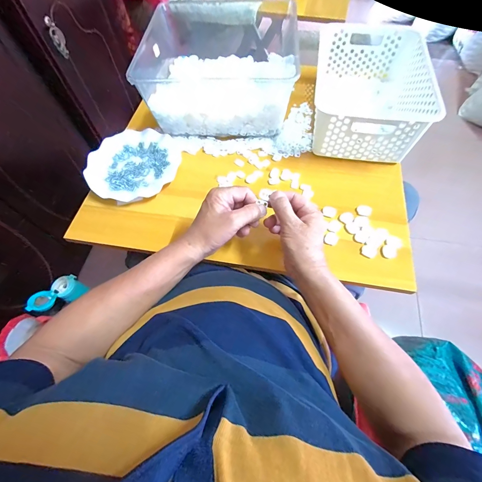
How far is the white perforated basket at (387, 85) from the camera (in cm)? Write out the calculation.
Opposite edges: (378, 24), (378, 162)
Physical span ≈ 28.7 cm
Span in pixels = 162 − 24 = 138 px
Focal length ≈ 270 px
Distance = focal length × physical span ÷ span in pixels = 270 × 28.7 ÷ 138 = 56.2 cm
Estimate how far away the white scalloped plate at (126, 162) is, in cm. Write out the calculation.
Opposite edges: (86, 163), (180, 163)
Physical span ≈ 19.2 cm
Span in pixels = 180 − 86 = 94 px
Distance = focal length × physical span ÷ span in pixels = 270 × 19.2 ÷ 94 = 55.1 cm
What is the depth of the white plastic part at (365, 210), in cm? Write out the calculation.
Opposite edges: (356, 210), (372, 210)
Physical span ≈ 2.9 cm
Span in pixels = 372 − 356 = 16 px
Distance = focal length × physical span ÷ span in pixels = 270 × 2.9 ÷ 16 = 48.9 cm
